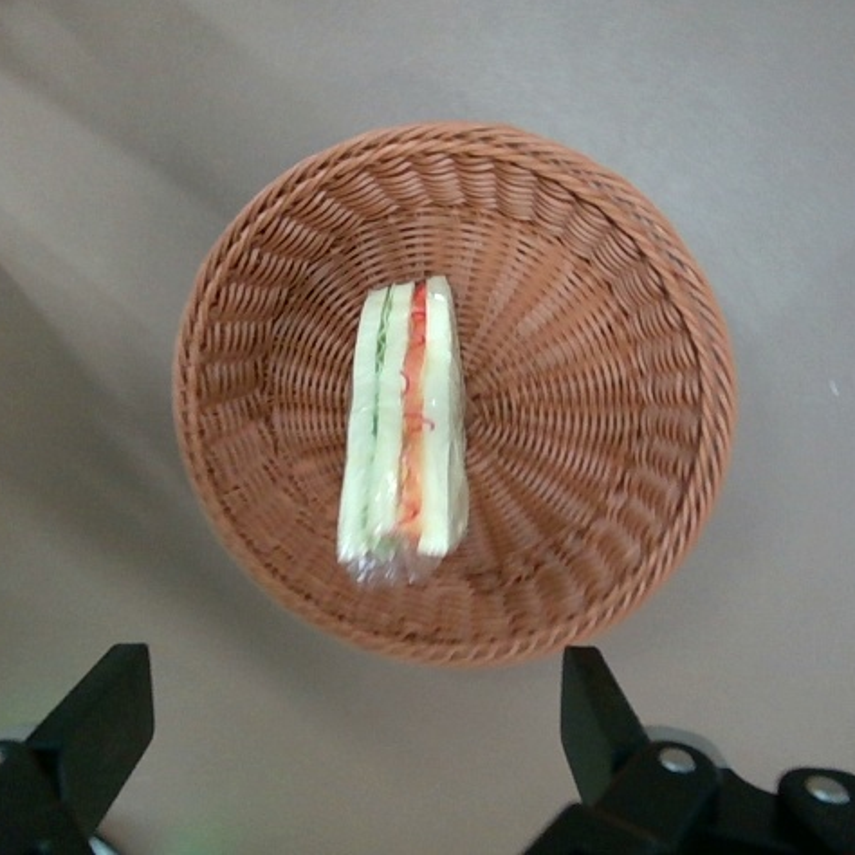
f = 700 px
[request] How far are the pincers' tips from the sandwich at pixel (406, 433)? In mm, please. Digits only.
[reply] 170
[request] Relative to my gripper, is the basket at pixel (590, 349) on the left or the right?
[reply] right
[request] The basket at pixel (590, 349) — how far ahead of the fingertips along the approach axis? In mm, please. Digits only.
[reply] 231
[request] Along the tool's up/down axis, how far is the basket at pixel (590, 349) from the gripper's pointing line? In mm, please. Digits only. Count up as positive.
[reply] 60
